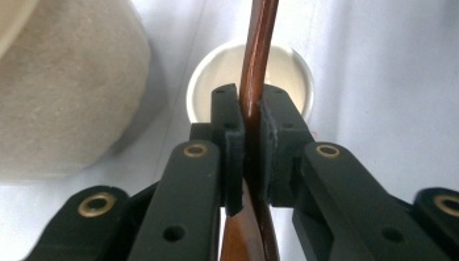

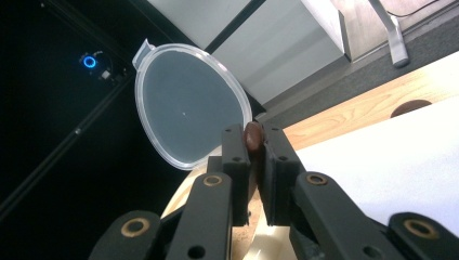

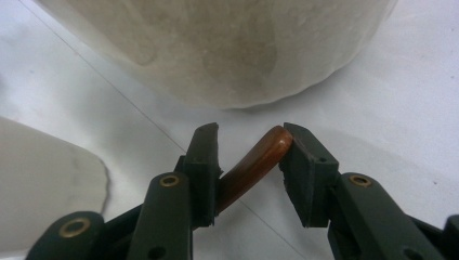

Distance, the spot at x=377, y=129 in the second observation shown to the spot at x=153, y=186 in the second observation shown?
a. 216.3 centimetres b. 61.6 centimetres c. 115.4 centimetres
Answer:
c
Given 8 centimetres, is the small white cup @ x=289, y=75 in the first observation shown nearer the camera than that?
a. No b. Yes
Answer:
a
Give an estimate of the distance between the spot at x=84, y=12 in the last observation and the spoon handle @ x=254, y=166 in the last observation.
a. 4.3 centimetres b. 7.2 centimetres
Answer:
b
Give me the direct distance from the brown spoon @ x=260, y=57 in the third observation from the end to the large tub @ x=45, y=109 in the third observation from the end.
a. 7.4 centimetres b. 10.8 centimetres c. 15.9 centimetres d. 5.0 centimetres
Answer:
b
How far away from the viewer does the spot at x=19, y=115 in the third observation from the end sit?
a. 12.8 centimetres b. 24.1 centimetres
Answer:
a
